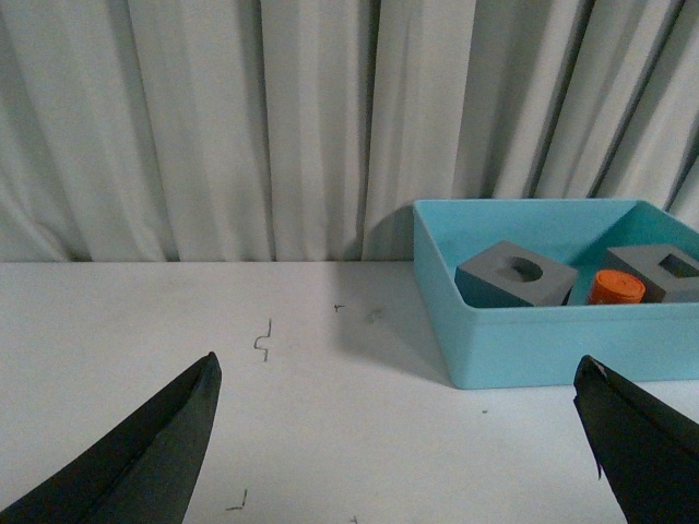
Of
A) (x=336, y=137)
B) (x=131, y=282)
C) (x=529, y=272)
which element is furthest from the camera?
(x=131, y=282)

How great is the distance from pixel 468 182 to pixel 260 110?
276 millimetres

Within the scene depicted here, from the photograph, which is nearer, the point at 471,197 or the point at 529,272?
the point at 529,272

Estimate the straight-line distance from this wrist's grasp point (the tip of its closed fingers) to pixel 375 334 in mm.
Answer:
393

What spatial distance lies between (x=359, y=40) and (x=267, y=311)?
0.319 metres

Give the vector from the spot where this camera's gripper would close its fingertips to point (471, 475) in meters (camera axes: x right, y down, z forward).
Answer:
(0.089, 0.144, 0.244)

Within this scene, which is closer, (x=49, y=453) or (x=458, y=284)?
(x=49, y=453)

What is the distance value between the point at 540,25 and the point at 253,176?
0.361 metres

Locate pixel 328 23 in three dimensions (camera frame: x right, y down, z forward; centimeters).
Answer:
(-2.1, -25.2, 44.4)

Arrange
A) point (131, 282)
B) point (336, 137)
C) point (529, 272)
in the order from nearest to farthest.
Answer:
point (529, 272) → point (336, 137) → point (131, 282)

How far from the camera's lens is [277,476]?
0.344 meters

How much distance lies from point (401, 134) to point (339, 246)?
0.178 meters

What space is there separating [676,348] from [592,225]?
225 millimetres

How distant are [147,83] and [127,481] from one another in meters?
0.501

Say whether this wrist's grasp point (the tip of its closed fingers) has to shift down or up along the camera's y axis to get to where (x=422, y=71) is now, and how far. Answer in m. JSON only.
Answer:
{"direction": "up", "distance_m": 0.233}

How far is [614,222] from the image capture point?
584 millimetres

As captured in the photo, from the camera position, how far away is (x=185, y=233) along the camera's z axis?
58.0cm

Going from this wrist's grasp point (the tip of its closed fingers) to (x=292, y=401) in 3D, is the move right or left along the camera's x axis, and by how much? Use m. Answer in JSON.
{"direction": "left", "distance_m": 0.062}

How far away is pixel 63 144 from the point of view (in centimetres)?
50.0

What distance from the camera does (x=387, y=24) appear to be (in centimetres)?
44.1

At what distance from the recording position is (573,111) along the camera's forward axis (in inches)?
20.26

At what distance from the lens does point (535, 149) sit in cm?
54.6

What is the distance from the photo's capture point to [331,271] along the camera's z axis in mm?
600

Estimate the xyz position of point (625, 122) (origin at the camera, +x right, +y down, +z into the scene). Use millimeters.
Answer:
(347, -183, 542)

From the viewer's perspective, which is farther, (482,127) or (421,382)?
(482,127)

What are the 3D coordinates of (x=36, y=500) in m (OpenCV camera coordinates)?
(-0.044, 0.032, 0.060)

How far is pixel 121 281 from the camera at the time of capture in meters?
0.571
